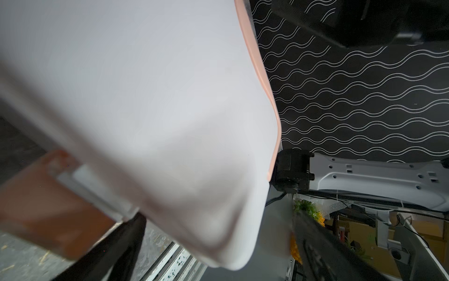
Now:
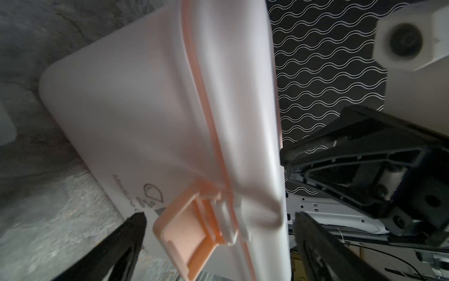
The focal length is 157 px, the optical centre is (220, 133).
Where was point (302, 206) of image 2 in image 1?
[330, 167]
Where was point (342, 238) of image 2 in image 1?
[389, 207]
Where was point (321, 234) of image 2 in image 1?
on the gripper
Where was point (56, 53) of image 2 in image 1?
out of view
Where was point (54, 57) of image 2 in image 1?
out of view
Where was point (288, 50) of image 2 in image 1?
out of view
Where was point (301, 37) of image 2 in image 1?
out of view
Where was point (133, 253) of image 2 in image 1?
on the gripper
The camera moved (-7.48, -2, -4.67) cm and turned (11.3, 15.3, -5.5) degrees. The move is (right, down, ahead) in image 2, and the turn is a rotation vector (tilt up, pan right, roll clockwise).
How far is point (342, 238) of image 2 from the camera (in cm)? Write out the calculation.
Same point in image 1: (389, 207)
Lens distortion: small, but non-square pixels can throw off triangulation
Depth ≈ 35.8 cm
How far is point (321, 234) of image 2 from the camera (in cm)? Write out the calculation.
Same point in image 1: it moves with the camera, so can't triangulate
Depth ≈ 7.2 cm
